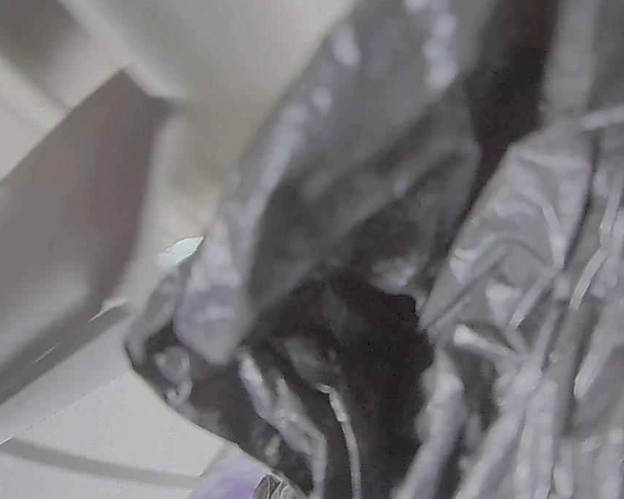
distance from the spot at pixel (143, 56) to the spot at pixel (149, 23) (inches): 1
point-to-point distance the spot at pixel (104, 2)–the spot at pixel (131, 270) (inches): 9
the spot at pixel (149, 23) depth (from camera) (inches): 11
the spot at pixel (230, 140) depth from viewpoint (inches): 15
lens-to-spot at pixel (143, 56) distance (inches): 12
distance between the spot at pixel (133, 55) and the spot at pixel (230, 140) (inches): 5
